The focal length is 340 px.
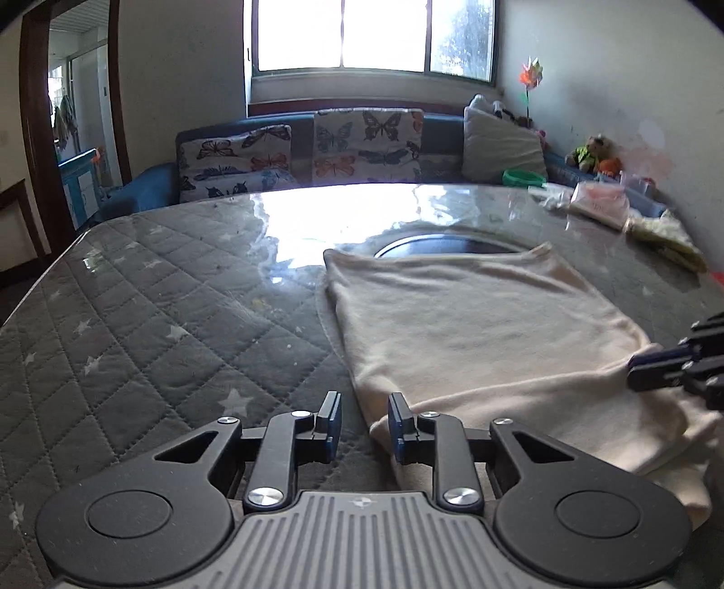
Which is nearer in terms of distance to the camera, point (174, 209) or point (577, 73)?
point (174, 209)

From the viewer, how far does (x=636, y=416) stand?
0.174 m

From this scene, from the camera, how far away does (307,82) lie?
79.18 inches

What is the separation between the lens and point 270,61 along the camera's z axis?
1964 mm

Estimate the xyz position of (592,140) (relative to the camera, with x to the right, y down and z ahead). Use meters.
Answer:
(1.420, -1.104, 1.515)

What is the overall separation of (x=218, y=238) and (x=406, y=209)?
271mm

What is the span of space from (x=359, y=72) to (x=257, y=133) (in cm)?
119.1

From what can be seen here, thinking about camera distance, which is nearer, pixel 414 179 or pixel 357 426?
pixel 357 426

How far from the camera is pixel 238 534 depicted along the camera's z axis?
4.7 centimetres

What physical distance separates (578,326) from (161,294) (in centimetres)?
41.3

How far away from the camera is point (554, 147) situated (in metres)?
1.931

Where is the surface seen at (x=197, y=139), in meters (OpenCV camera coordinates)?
(-0.889, -0.956, 1.459)

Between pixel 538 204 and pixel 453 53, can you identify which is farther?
pixel 453 53

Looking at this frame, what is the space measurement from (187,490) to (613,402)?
9.85 inches

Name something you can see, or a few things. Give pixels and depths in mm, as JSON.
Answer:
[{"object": "dark round inset", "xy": [444, 244], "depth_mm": 394}, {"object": "table", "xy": [150, 316], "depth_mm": 271}, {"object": "cream garment", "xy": [489, 335], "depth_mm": 261}]

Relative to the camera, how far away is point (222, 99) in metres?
1.502

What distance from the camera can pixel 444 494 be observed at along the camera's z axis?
6.3 cm

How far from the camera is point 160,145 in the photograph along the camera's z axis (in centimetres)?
152.4
